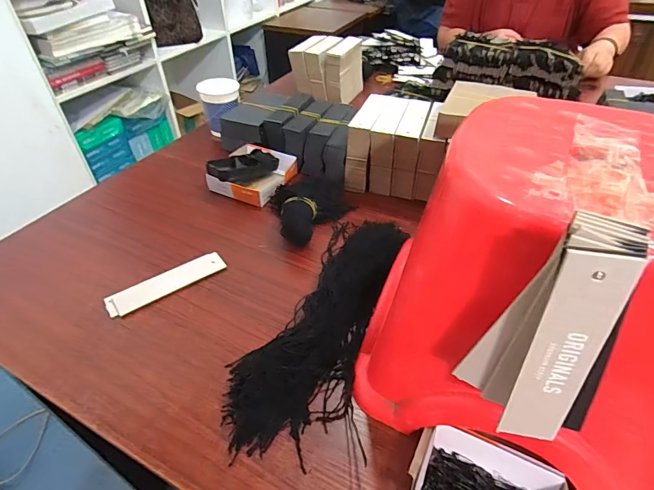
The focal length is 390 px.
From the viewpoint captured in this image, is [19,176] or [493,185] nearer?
[493,185]

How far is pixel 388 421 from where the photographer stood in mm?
341

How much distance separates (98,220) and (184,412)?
1.010 feet

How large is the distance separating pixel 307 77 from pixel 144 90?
3.380 feet

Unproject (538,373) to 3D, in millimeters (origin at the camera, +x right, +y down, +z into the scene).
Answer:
(111, 68, 208)

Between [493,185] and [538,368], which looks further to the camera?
[493,185]

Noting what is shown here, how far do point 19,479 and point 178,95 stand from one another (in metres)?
1.491

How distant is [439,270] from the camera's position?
271mm

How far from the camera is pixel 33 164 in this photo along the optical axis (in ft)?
4.874

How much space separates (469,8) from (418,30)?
1.069 metres

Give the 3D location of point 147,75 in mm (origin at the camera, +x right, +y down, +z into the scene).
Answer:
(-704, -665, 1525)

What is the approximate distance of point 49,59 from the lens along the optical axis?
1.129m

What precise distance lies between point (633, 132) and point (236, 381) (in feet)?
1.252

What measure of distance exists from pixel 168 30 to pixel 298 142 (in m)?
1.318

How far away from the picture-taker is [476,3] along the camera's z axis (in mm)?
1255

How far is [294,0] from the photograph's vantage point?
225.2 centimetres

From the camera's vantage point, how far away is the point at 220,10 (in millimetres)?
1751

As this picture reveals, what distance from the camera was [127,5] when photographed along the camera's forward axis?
1.330 meters

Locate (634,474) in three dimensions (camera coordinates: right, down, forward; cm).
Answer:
(22.0, 16.5, 28.4)

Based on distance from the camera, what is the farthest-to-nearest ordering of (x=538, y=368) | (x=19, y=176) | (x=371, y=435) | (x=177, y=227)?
(x=19, y=176) > (x=177, y=227) > (x=371, y=435) > (x=538, y=368)

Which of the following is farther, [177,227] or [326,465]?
[177,227]

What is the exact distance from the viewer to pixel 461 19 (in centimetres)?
130.7

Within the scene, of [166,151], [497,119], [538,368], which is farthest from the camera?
[166,151]
